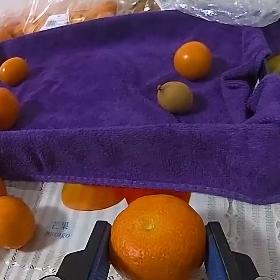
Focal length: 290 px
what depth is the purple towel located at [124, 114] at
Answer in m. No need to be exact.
Estimated at 0.22m.
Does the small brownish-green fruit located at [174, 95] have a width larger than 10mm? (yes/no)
yes
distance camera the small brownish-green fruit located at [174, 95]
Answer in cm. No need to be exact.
19cm.
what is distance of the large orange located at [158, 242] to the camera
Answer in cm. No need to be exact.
About 10cm.
